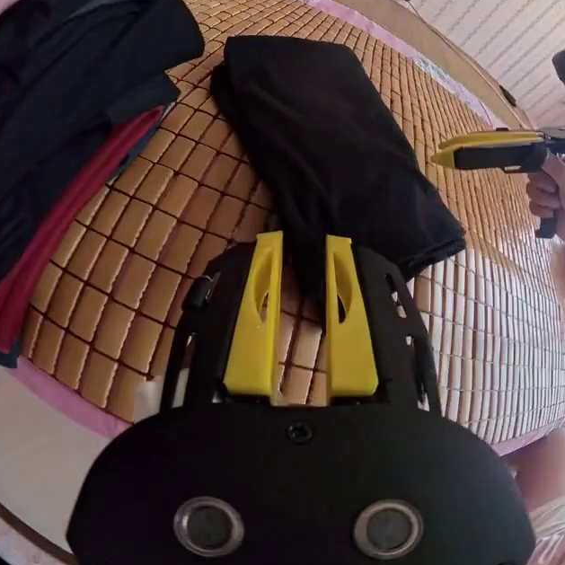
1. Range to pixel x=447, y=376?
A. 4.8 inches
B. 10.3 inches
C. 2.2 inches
B
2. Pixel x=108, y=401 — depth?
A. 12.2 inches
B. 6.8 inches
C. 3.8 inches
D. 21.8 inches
B
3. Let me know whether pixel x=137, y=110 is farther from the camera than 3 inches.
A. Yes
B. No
A
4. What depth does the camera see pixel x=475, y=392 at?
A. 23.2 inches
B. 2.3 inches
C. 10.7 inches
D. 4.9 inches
C
